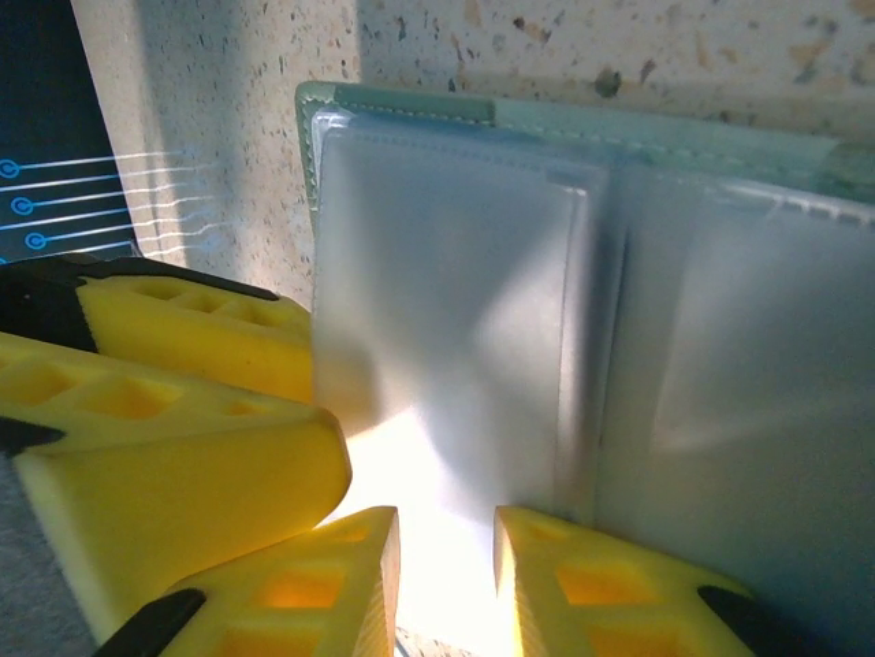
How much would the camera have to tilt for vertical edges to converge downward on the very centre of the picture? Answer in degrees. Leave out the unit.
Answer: 59
